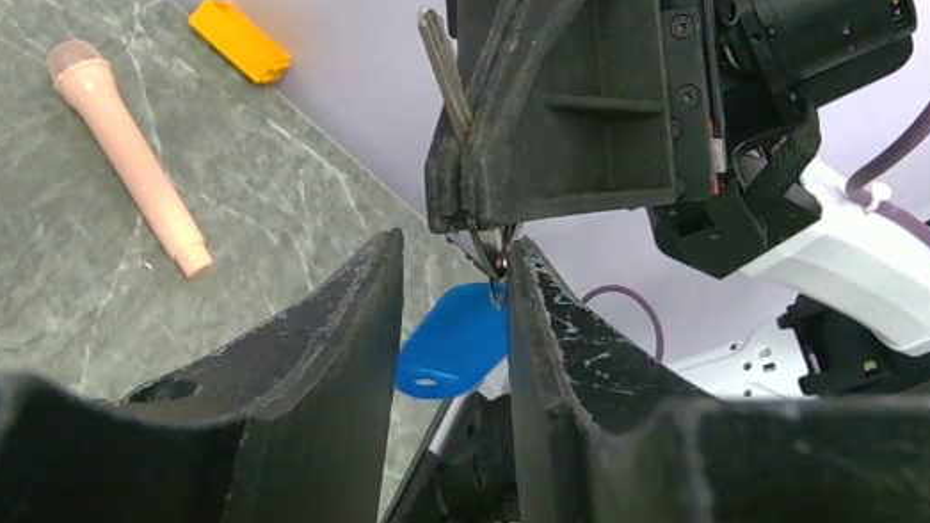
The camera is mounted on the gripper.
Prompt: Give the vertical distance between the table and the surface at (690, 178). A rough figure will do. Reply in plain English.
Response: It's 19 inches up.

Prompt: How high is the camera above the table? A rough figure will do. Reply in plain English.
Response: The camera is at 23 inches.

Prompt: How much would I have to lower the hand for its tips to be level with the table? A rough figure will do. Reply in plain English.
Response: I'd estimate 19 inches.

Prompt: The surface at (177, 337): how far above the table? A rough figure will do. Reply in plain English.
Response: Its height is 0 inches.

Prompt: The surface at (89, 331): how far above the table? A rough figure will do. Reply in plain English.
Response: Its height is 0 inches.

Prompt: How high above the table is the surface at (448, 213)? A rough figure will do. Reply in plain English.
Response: It's 19 inches up.

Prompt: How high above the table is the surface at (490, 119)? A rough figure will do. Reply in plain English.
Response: Its height is 20 inches.

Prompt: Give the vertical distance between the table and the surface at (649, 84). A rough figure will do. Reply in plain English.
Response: Its height is 20 inches.

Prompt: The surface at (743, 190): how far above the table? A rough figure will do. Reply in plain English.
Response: Its height is 18 inches.

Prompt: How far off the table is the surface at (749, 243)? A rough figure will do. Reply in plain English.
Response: Its height is 17 inches.

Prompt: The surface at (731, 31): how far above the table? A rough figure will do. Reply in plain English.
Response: Its height is 20 inches.

